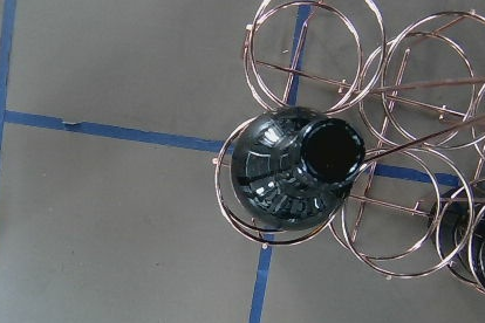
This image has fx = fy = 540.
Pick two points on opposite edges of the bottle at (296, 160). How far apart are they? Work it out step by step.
Physical size ≈ 6.7 cm
Edge pixels: (274, 226), (313, 112)
Apparent size = √((313 − 274)² + (226 − 112)²) = 120 px
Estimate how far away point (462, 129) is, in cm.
45.7
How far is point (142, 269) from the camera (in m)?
0.478
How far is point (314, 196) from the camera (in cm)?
29.3
